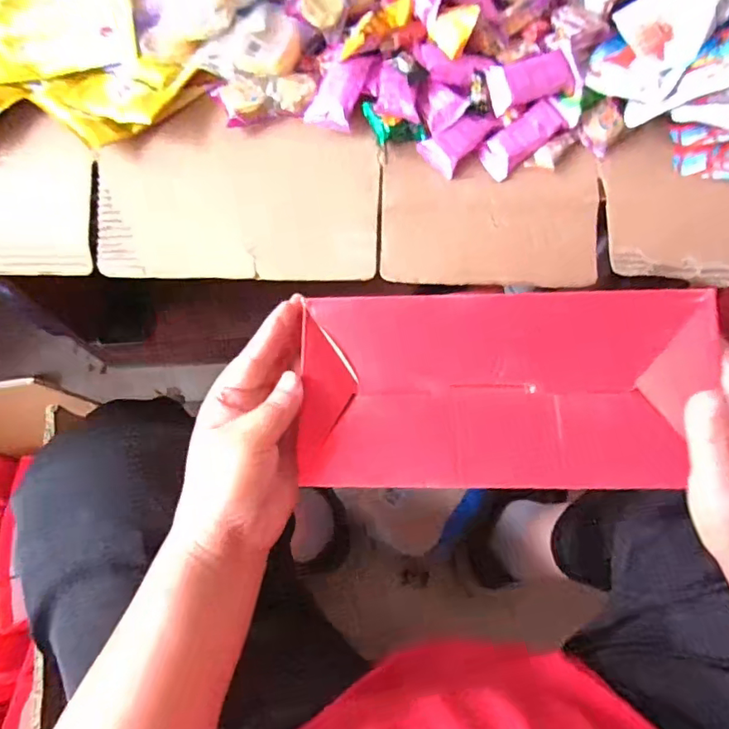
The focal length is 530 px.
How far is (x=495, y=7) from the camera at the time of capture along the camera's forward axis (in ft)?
1.78

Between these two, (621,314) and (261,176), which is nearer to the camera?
(621,314)

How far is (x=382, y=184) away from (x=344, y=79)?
0.11 meters

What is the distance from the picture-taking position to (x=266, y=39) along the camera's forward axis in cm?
52.0

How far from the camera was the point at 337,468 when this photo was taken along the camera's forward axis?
0.34 m

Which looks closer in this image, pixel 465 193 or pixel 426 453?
pixel 426 453

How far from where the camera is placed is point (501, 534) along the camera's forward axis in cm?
75.1

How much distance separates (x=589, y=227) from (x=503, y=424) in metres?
0.29

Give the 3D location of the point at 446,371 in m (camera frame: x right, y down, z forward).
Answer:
(0.055, 0.004, 0.353)

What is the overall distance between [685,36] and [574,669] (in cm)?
57.1

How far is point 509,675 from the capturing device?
400 mm

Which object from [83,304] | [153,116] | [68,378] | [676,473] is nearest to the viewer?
[676,473]

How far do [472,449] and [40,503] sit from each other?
1.048 ft

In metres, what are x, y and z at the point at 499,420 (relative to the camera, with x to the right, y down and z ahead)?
(0.088, 0.037, 0.345)

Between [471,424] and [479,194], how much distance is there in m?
0.28

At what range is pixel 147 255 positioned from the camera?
523 mm

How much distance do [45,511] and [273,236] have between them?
31.3 cm

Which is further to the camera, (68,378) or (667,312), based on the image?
(68,378)

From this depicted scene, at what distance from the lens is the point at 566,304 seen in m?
0.35

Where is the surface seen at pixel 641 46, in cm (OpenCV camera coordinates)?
(27.1, -31.1, 51.5)

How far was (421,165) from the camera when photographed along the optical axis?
53.0 cm

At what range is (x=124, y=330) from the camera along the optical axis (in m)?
0.80

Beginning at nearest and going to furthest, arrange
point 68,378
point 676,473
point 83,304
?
point 676,473
point 83,304
point 68,378
